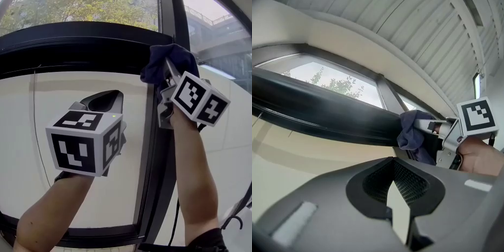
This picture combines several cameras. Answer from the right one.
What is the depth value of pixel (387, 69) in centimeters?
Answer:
83.7
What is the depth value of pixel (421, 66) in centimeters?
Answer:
103.6
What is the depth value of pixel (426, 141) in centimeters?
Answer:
19.1
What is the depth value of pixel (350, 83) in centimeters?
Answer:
90.0
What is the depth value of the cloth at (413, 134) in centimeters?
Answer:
19.4
